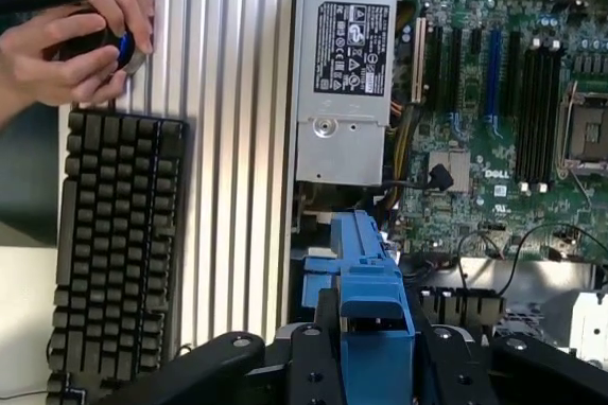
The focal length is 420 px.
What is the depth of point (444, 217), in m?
0.459
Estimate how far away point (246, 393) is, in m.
0.098
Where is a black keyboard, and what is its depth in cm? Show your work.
Pixel: (119, 224)
Edges: (57, 266), (171, 276)
Size in pixels = √((171 − 57)² + (276 − 266)²) = 114 px
True size ≈ 12.2 cm
Depth = focal length × true size ÷ size in pixels = 420 × 12.2 ÷ 114 = 44.9 cm
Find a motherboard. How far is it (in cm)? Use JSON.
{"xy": [549, 121], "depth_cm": 44.8}
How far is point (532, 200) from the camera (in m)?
0.459
